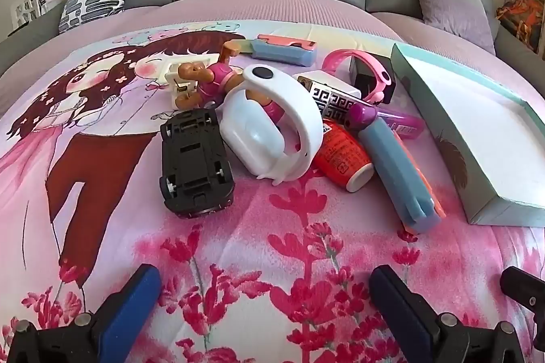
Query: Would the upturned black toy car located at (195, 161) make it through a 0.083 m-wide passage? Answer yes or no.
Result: Yes.
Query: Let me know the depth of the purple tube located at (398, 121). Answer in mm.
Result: 148 mm.
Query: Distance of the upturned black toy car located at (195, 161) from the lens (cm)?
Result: 11.6 cm, roughly.
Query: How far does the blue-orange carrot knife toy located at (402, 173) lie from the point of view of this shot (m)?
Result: Roughly 0.110 m.
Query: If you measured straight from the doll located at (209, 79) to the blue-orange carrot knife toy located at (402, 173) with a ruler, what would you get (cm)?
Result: Best guess: 12.9 cm.
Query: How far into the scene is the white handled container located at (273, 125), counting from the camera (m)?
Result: Its depth is about 0.135 m.
